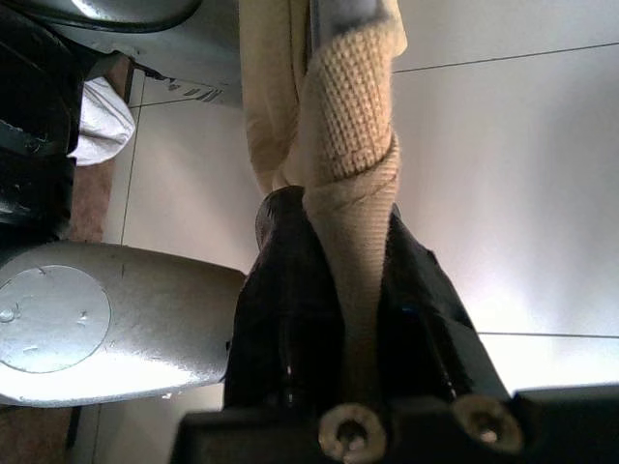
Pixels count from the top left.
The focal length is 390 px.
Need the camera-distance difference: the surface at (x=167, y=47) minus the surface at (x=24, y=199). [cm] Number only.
7.4
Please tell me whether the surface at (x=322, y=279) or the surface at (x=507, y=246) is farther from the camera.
surface at (x=507, y=246)
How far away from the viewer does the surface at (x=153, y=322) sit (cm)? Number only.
20.2
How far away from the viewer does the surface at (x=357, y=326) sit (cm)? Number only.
6.1
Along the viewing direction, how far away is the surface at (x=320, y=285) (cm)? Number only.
6.0
